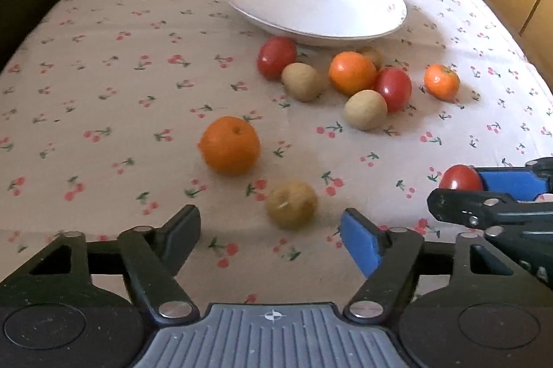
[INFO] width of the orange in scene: 34 mm
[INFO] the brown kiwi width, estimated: 27 mm
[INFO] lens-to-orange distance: 175 mm
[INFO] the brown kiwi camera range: 161 mm
